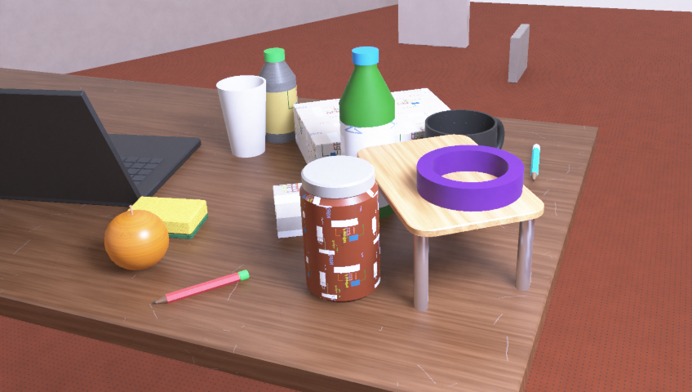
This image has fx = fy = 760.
Query: Checking: how far is the pencil at [203, 287] from my camera right now, in meters?
Result: Close to 0.783 m.
Query: Checking: how far is the bottle at [279, 97] from my camera right now, in meters?
Result: Close to 1.110 m.
Query: Checking: how far is the laptop at [78, 153] from my camera right now, in meters?
Result: Close to 0.898 m.
